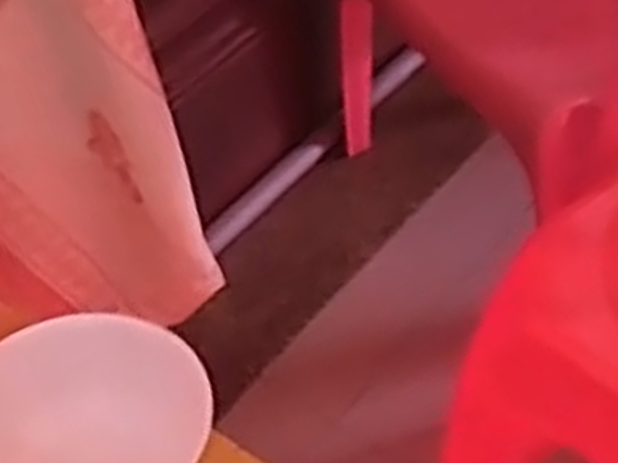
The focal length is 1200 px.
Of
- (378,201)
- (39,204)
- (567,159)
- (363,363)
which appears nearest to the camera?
(39,204)

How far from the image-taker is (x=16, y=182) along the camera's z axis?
71.4 cm

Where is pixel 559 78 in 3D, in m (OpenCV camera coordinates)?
(0.206, -0.125, 0.981)

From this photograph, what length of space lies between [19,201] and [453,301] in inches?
19.25

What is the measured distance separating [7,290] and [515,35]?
48.6 centimetres

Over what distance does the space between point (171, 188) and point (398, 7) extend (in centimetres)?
46.6

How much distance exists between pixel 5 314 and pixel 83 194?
104 millimetres

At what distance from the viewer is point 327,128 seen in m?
1.391

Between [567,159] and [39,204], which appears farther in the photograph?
[567,159]

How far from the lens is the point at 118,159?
72.2cm

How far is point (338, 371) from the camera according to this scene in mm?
1137

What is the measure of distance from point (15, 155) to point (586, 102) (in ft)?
1.567

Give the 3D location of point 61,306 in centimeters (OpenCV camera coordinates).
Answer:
(-16.0, 4.8, 78.1)

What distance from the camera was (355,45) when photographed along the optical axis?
131.8cm

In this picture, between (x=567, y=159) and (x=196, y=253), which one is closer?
(x=196, y=253)

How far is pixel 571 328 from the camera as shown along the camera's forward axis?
0.626 metres

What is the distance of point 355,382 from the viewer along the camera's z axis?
1.096m

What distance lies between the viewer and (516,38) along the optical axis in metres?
1.013

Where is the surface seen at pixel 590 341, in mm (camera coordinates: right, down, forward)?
(145, 57, 618)

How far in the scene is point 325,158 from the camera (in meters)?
1.405

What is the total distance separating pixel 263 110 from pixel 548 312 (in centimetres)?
72.5

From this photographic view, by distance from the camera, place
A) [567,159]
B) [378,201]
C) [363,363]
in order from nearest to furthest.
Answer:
[567,159] < [363,363] < [378,201]
